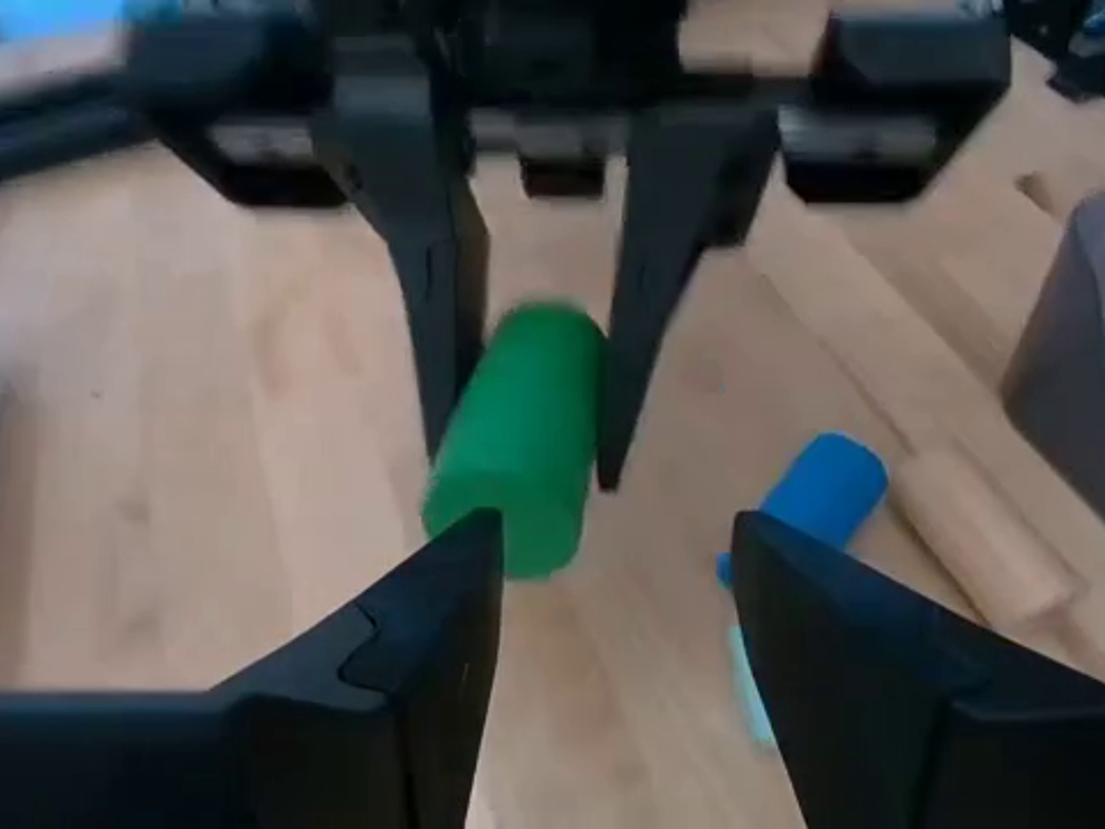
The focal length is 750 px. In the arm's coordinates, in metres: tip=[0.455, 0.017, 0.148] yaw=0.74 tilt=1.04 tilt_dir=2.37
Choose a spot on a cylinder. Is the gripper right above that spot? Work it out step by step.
Cylinder: pixel (514, 450)
Going straight down, the gripper lands at: (642, 796)
Gap right in the picture: about -0.018 m
Gap up in the picture: about 0.023 m
Picture right, in the arm's axes = (cos(yaw), sin(yaw)) = (cos(0.74), sin(0.74)) = (0.738, 0.674)
Picture up, in the arm's axes = (-sin(yaw), cos(yaw)) = (-0.674, 0.738)
Move = gap right * picture right + gap up * picture up = -0.018 * (0.738, 0.674) + 0.023 * (-0.674, 0.738) = (-0.029, 0.005) m
Target = tip + move = (0.455, 0.017) + (-0.029, 0.005) = (0.426, 0.022) m
Length of the move = sqrt((-0.029)^2 + 0.005^2) = 0.029 m
Lined up (within 0.02 m)? 0.029 >= 0.02, so no
